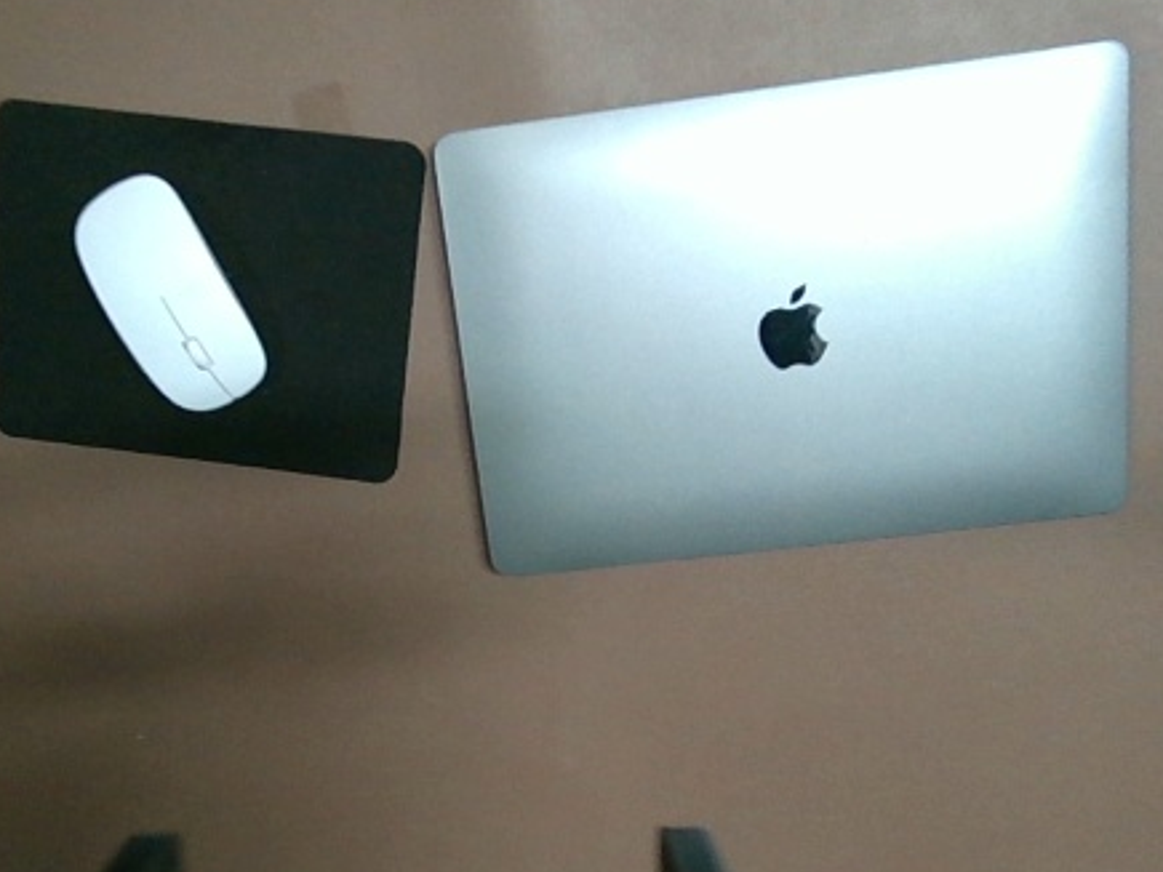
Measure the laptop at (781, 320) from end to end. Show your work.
Real size ≈ 30.4 cm
Opposite edges: (462, 365), (1128, 273)
Size in pixels = √((1128 − 462)² + (365 − 273)²) = 672 px
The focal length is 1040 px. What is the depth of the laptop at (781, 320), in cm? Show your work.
Distance = focal length × real size ÷ size in pixels = 1040 × 30.4 ÷ 672 = 47.0 cm
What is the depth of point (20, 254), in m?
0.497
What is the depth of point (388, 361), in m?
0.497
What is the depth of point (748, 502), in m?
0.498
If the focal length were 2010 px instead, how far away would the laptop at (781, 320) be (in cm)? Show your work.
Distance = focal length × real size ÷ size in pixels = 2010 × 30.4 ÷ 672 = 90.9 cm
